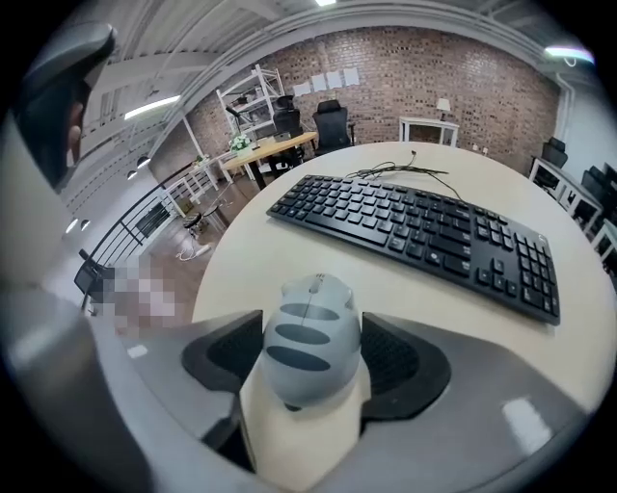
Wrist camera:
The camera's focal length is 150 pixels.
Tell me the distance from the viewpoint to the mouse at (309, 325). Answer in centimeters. 7.0 centimeters
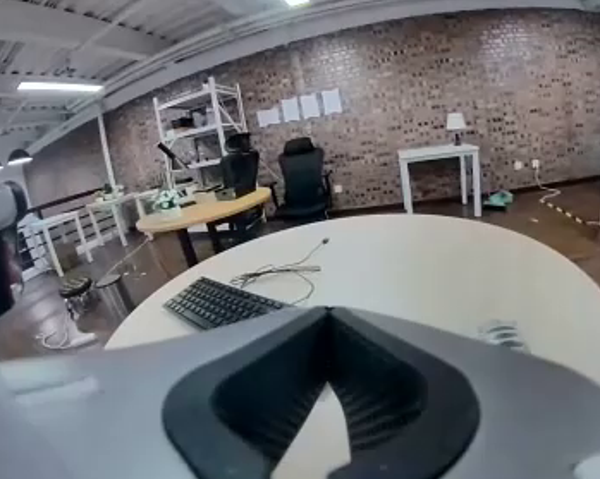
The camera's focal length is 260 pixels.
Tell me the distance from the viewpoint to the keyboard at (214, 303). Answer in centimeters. 55.5 centimeters
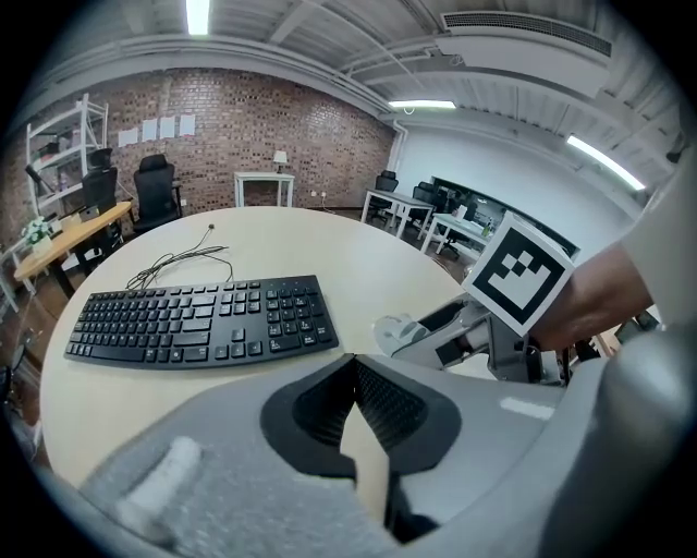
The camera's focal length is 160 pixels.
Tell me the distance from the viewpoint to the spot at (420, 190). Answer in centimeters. 332.5 centimeters
